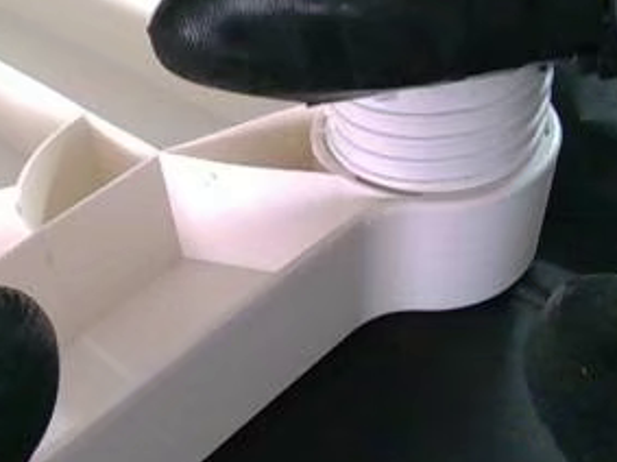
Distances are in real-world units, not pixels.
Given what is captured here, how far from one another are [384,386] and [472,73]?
3.61 inches

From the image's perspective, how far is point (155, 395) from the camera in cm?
17.2

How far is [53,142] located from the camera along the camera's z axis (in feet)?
0.650

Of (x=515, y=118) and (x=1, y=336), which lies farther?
(x=515, y=118)

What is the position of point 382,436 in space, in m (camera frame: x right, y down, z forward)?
(0.016, 0.046, 0.199)

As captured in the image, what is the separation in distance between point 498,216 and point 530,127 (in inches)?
0.79

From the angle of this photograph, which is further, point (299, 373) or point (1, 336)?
point (299, 373)

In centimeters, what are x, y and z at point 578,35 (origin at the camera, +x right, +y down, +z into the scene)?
(3.9, -2.8, 13.6)

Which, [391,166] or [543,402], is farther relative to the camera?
[391,166]

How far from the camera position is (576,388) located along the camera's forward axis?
0.306 ft

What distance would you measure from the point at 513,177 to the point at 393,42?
0.227 feet

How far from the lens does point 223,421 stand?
191 mm

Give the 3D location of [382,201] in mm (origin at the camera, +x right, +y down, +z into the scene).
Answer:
(15, -6, 193)

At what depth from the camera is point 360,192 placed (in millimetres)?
192

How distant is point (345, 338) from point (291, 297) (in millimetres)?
32

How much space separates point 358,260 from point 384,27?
0.077m

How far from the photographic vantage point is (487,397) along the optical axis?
0.675ft

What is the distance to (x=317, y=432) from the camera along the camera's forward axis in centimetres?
20.1

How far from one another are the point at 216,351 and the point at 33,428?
0.305ft

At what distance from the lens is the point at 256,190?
19.0cm

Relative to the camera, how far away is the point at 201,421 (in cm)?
18.6
